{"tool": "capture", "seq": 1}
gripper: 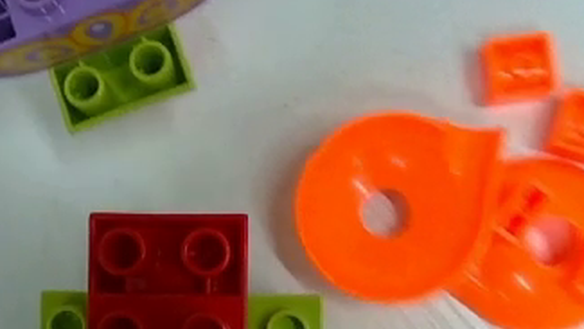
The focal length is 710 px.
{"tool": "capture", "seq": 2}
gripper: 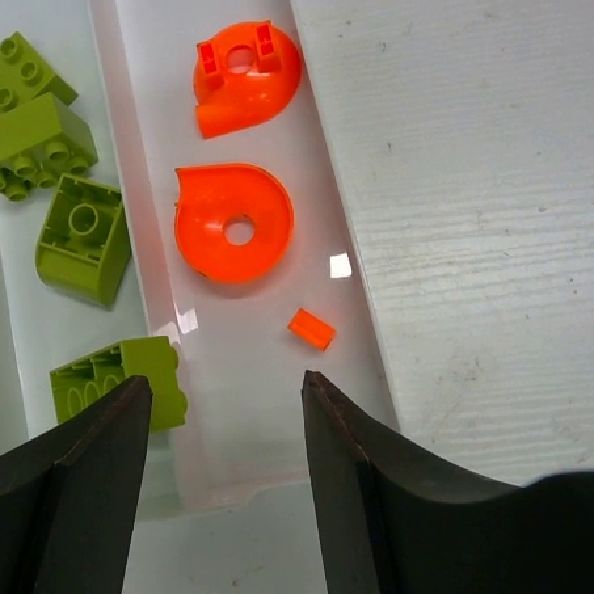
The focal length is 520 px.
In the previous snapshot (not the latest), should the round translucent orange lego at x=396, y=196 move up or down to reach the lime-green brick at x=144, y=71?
up

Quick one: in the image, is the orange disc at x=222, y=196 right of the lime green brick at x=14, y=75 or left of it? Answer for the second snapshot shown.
right

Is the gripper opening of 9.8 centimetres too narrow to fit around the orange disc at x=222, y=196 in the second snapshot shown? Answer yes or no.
no

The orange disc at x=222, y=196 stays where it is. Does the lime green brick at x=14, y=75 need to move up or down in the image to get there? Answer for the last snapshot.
down

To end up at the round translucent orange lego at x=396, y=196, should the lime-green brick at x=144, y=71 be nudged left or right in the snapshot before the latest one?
right

